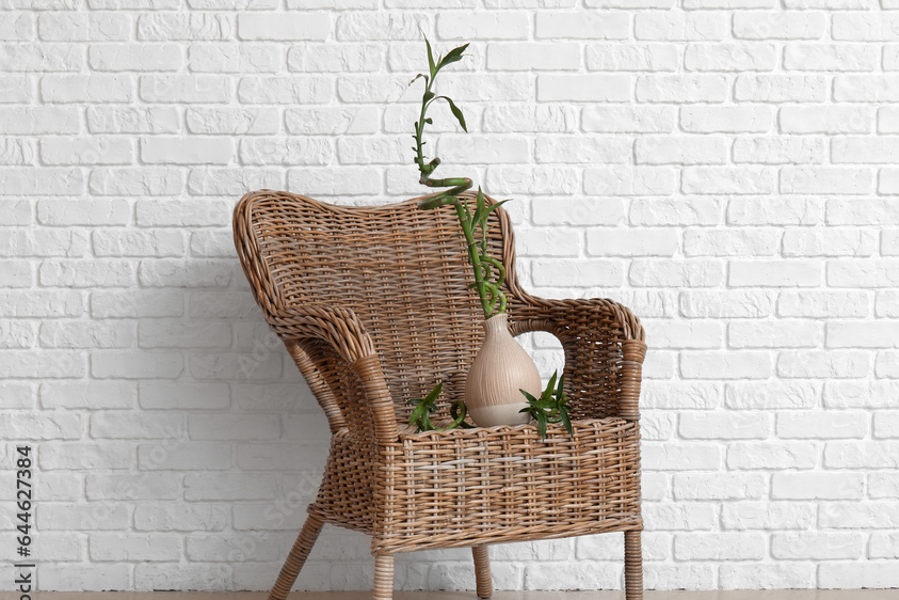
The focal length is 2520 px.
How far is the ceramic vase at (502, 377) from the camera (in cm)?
459.7
